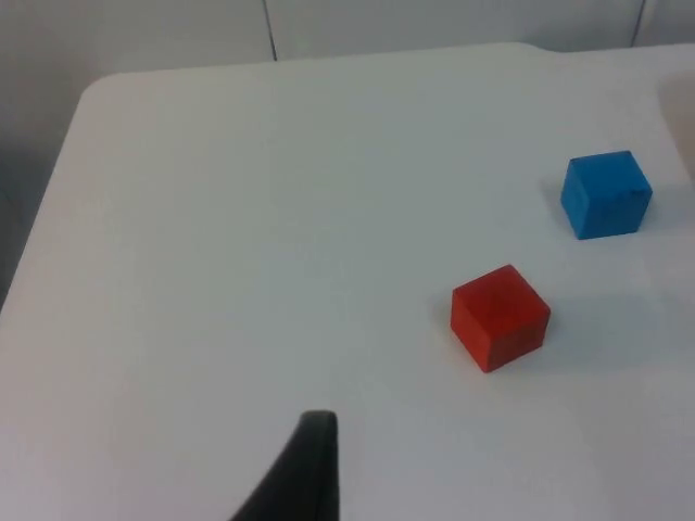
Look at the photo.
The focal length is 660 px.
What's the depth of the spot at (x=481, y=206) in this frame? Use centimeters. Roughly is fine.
~59 centimetres
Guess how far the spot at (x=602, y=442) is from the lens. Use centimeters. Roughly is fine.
~45 centimetres
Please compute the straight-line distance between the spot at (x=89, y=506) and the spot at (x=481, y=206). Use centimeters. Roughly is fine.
~39 centimetres
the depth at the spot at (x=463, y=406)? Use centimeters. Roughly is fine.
~47 centimetres
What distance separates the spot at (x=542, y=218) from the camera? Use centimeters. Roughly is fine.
~58 centimetres
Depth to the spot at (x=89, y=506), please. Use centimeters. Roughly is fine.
~45 centimetres
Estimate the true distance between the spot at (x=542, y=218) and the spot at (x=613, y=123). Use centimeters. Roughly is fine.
~15 centimetres
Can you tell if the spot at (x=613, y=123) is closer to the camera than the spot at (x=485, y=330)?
No
